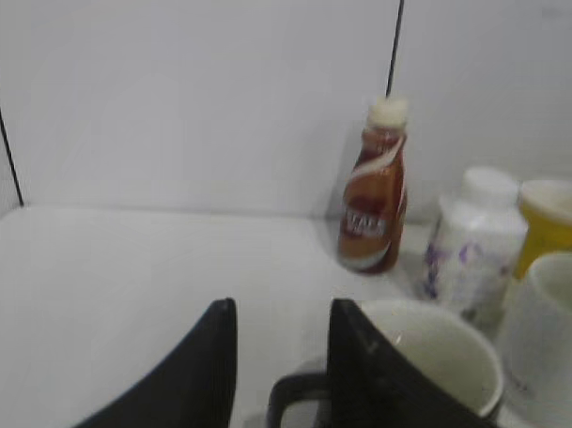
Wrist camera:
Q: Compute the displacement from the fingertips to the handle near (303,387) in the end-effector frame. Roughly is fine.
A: 13 millimetres right, 87 millimetres down, 82 millimetres forward
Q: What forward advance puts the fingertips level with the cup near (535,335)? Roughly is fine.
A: 135 millimetres
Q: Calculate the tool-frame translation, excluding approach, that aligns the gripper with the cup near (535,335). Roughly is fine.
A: 155 millimetres right, 95 millimetres down
